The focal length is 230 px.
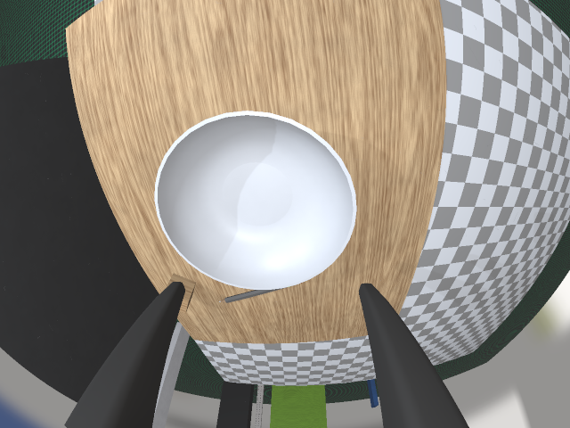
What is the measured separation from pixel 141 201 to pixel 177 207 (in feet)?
0.23

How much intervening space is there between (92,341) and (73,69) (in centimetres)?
64.3

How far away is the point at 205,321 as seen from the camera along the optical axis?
0.36 metres

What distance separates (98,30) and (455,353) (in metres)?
1.04

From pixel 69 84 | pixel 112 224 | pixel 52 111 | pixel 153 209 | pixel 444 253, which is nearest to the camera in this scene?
pixel 153 209

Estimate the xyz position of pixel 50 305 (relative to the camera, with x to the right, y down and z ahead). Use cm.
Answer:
(-53.3, 20.7, 30.0)

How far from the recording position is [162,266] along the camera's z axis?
28.9 cm

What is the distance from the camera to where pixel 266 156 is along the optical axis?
203 millimetres

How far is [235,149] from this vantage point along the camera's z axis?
19.7 centimetres

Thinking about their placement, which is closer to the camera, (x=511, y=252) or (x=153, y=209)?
(x=153, y=209)

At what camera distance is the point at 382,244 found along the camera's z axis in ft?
0.85

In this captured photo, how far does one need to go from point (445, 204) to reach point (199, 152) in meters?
0.27

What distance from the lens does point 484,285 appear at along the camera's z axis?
31.6cm

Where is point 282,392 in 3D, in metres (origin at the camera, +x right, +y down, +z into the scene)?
(-0.019, 1.536, 1.579)

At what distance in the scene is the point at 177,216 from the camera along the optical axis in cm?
20.9

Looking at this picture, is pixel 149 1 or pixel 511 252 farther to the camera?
pixel 511 252

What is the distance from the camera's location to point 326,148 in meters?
0.16
